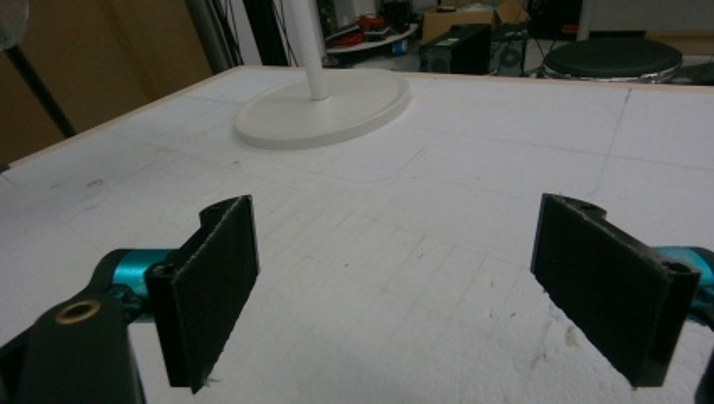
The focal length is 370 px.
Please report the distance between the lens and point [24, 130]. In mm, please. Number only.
1490
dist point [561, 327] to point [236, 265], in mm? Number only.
150
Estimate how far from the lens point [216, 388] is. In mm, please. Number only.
169
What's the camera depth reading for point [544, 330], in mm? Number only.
164
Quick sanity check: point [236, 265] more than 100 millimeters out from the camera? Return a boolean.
False
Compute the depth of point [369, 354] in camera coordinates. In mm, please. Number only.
170
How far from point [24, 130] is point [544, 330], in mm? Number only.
1992
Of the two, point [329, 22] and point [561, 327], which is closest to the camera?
point [561, 327]
